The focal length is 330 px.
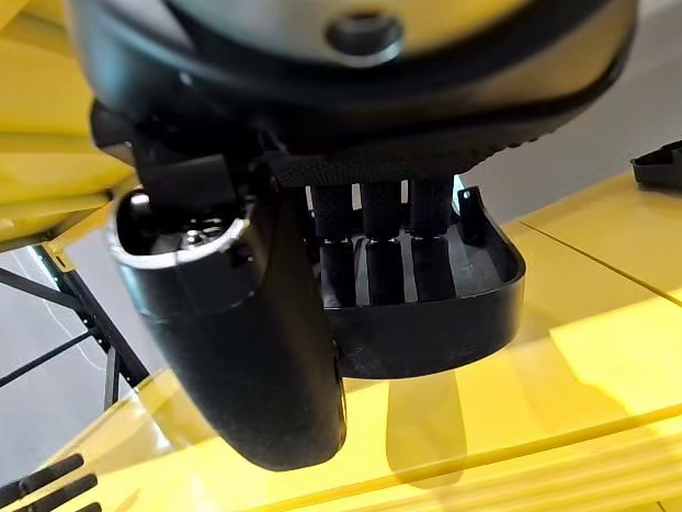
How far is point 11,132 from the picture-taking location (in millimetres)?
307

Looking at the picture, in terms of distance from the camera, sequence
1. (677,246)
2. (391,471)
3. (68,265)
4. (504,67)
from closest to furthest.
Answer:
(504,67) → (391,471) → (677,246) → (68,265)

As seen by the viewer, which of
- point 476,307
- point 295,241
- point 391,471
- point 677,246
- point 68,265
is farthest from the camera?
point 68,265

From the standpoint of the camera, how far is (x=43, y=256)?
0.71m

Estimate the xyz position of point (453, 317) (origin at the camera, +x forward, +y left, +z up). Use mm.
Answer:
(117, -40, -22)

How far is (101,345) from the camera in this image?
751mm

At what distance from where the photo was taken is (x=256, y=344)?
0.06 m

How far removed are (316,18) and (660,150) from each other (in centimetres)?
58.2

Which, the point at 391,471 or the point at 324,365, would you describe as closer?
the point at 324,365

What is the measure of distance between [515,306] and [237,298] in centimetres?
10.9

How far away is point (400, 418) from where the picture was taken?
0.804 feet

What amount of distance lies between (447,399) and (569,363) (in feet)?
0.28

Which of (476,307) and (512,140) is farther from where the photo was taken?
(476,307)

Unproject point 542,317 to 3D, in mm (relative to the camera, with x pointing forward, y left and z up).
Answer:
(280, -170, -52)

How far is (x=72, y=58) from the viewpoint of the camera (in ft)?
0.84

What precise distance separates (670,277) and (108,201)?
2.717ft

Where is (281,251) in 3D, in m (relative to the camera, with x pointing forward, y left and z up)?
(0.065, 0.012, 0.001)

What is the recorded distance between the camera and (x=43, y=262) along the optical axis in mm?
703

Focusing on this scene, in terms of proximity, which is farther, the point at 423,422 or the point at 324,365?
the point at 423,422

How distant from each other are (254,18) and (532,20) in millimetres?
37

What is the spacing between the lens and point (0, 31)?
0.671ft

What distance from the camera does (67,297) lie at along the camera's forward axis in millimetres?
716
